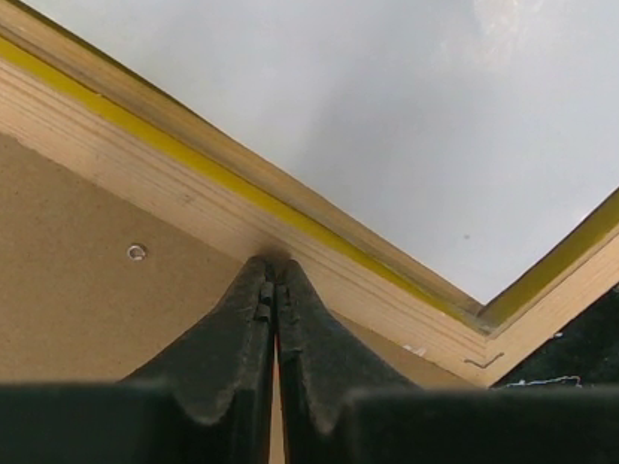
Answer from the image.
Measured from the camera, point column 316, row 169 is 14.2cm away.
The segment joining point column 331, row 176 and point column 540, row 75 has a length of 4.9cm.
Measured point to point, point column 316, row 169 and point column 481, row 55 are 4.2cm apart.
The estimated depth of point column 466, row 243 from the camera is 15.5cm.
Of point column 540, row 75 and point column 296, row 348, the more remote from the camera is point column 540, row 75.
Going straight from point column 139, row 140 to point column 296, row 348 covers 6.0cm.
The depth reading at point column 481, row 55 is 13.0cm.
